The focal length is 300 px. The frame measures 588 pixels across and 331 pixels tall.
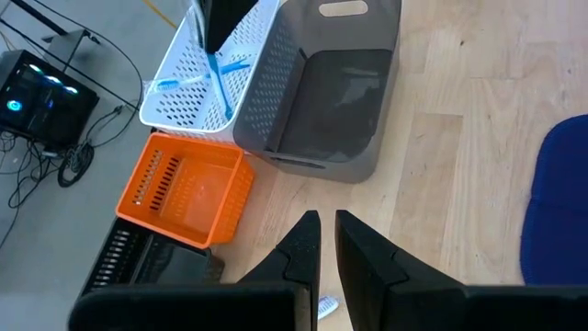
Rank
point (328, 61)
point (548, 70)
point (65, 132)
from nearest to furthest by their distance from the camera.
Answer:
point (548, 70), point (328, 61), point (65, 132)

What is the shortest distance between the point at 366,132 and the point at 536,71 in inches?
6.79

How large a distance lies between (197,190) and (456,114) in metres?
0.316

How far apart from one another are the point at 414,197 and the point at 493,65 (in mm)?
163

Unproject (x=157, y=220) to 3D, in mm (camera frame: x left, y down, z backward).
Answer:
(176, 65, -375)

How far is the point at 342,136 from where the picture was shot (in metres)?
0.343

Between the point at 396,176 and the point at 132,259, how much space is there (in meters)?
0.336

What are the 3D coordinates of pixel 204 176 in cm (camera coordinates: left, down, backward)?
(12.1, 1.0, -39.1)

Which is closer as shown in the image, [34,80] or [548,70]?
[548,70]

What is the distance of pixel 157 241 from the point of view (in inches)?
15.21

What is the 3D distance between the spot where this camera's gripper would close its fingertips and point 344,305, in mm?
205

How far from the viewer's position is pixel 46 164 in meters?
2.077

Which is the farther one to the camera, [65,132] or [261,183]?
[65,132]

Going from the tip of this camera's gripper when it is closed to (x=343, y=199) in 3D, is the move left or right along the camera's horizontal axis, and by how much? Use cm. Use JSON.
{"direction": "right", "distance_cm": 4.0}

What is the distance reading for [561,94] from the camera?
273 millimetres

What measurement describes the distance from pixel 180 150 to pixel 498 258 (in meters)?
0.371

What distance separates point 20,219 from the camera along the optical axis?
196.3cm

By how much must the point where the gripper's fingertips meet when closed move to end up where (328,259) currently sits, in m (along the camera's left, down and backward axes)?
(-0.022, 0.073, -0.190)

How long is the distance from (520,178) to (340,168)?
16.0 cm

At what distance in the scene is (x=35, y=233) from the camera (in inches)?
73.20

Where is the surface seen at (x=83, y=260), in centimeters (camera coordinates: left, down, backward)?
(117.2, 50.6, -161.8)

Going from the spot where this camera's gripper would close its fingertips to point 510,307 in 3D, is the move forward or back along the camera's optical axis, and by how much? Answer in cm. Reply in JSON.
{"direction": "back", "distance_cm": 7.4}

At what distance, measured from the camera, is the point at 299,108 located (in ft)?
1.241

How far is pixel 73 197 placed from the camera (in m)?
1.837

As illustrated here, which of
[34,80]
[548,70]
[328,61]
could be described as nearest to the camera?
[548,70]

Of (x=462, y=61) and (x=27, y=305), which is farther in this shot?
(x=27, y=305)

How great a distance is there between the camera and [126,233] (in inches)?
14.42
